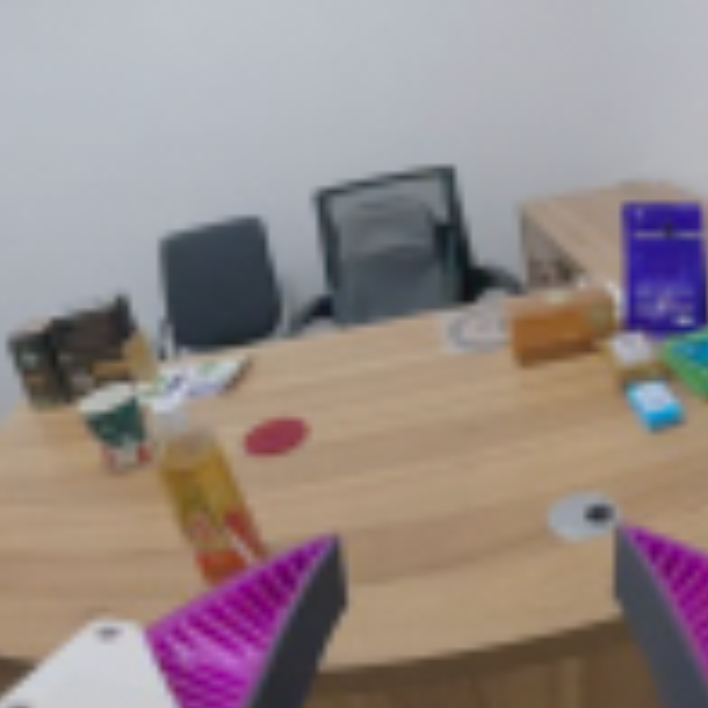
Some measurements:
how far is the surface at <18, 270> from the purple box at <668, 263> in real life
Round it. It comes to 8 ft.
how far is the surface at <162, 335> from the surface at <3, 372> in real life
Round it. It comes to 3 ft.
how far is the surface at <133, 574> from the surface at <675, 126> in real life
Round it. It comes to 5 ft.
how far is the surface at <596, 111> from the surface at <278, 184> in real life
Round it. It comes to 4 ft.
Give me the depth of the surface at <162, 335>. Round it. About 7 ft.
